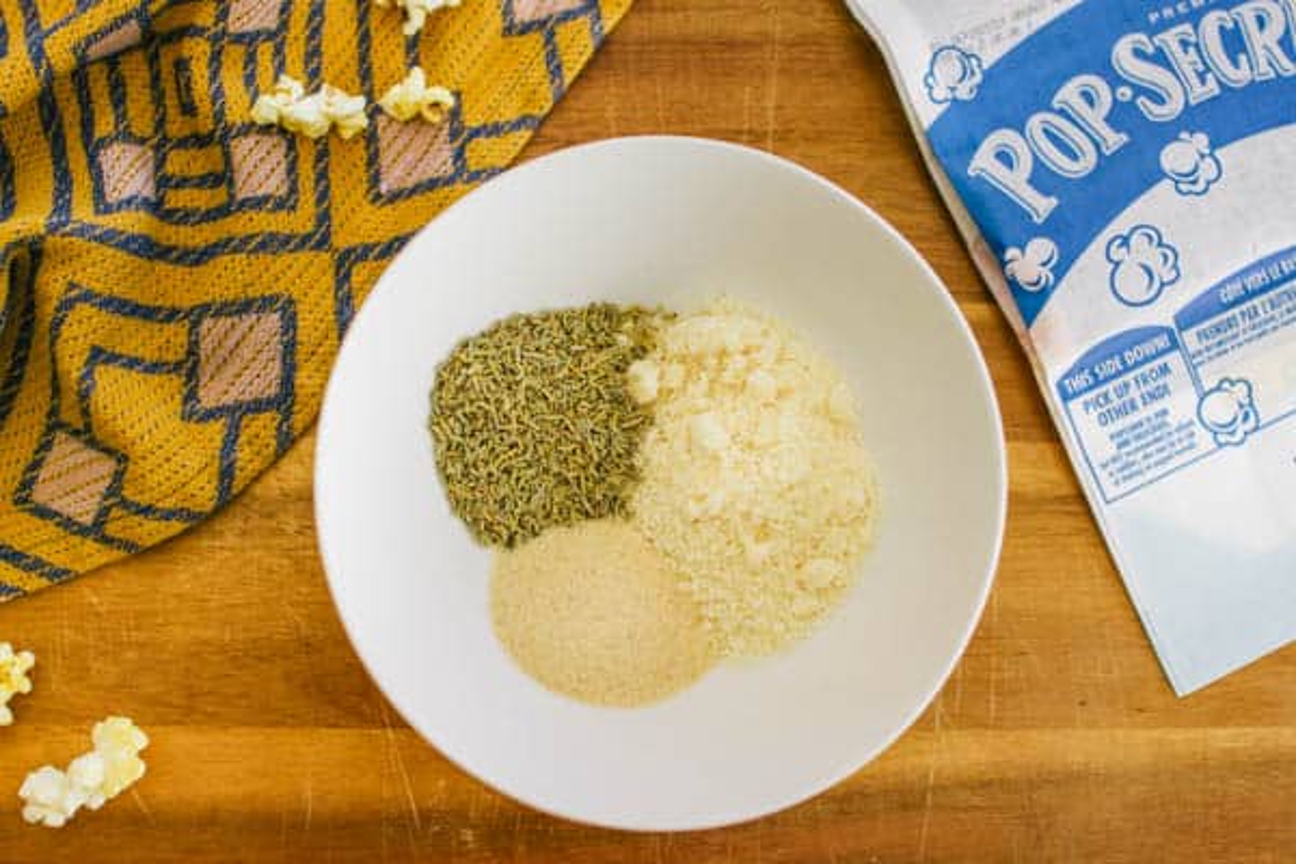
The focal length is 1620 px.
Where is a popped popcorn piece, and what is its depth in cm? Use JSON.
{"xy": [87, 776], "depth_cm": 40.7}
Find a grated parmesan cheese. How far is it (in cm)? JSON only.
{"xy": [752, 474], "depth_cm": 40.3}
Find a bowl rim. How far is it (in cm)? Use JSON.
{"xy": [947, 309], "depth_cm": 39.0}
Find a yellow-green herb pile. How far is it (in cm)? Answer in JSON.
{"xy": [541, 420], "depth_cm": 41.6}
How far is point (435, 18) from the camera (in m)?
0.429
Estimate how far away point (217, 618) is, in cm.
42.0
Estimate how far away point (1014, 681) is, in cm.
42.4
